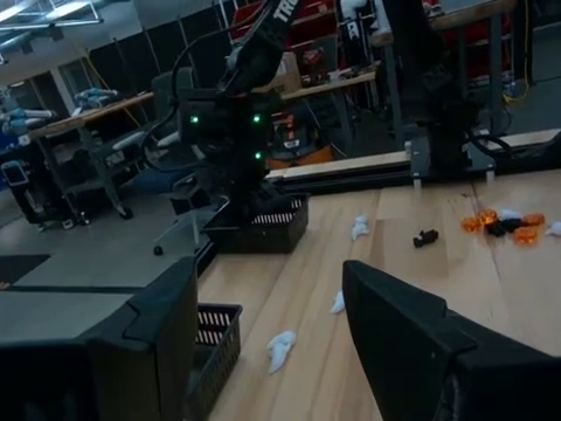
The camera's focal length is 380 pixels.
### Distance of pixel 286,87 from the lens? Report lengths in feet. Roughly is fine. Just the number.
9

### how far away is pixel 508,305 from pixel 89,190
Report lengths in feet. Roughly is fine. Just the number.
12

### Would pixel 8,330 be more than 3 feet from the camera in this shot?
yes

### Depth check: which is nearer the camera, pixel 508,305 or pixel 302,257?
pixel 508,305

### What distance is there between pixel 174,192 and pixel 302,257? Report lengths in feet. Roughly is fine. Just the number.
7

